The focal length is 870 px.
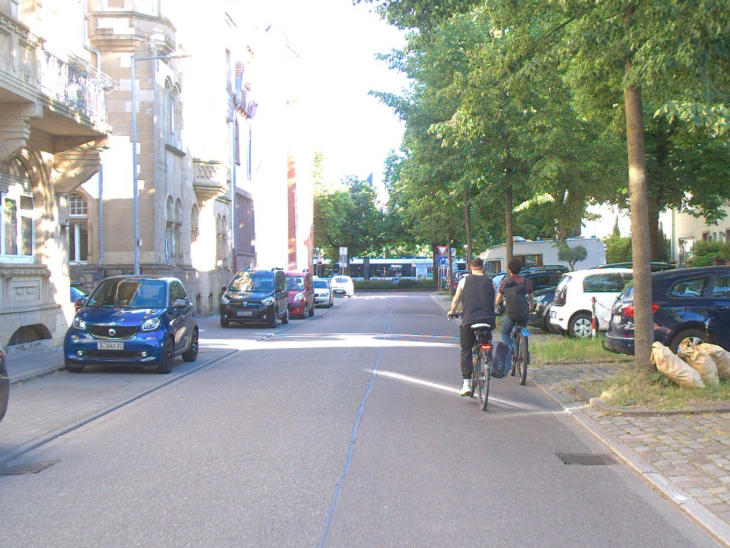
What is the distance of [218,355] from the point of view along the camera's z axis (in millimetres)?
17510

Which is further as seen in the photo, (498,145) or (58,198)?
(498,145)

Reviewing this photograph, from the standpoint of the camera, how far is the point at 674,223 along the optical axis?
51.6 meters

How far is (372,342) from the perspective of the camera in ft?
63.2

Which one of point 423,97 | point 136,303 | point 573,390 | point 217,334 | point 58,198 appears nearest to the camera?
point 573,390

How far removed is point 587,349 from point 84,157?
10952 millimetres

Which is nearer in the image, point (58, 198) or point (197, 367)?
point (197, 367)

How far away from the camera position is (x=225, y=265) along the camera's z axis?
37.7 metres

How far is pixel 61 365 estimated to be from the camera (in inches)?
589

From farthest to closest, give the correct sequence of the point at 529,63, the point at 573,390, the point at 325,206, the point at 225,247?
1. the point at 325,206
2. the point at 225,247
3. the point at 573,390
4. the point at 529,63

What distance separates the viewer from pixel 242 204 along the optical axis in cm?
4179

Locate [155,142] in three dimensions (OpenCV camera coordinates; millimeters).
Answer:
(-6202, -3716, 26363)

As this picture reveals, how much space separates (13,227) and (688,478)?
47.7ft

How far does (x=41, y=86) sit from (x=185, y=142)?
1479 centimetres

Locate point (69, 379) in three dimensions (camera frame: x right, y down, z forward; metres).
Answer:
(-4.53, 1.55, 13.73)

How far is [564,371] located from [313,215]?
6167 centimetres

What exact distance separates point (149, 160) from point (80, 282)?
5.41 m

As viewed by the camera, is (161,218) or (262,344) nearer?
(262,344)

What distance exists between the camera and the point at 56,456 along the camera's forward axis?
818 centimetres

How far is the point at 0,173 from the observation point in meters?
16.5

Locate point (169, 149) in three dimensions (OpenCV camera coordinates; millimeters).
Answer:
(-6133, -3708, 27844)

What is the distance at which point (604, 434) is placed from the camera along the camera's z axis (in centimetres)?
848

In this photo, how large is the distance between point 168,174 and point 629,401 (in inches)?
815
